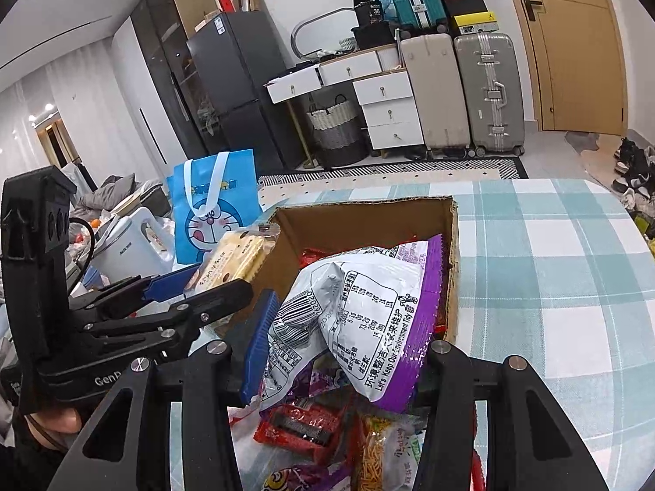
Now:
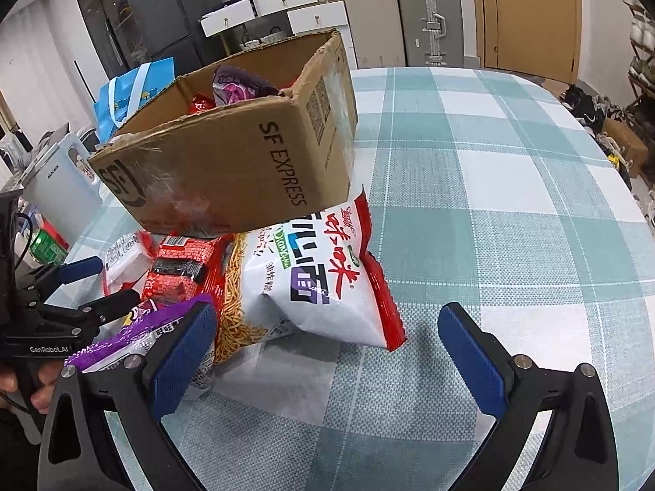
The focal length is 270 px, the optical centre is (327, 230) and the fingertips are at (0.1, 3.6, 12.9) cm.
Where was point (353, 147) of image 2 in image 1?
[456, 311]
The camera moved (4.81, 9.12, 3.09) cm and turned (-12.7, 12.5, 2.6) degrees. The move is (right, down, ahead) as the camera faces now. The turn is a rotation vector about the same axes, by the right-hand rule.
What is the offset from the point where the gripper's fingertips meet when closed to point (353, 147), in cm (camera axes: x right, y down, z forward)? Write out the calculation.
In image 1: (456, 311)
Lens distortion: too large to triangulate
Depth ≈ 23.0 cm
Right of the camera ≈ 2.3 cm
Down from the camera ≈ -7.3 cm
From the fingertips = (right, down, depth) - fingertips = (2.3, -7.3, 23.0) - (0.1, 3.6, 12.9) = (2.2, -10.9, 10.1) cm
Between the fingers? no
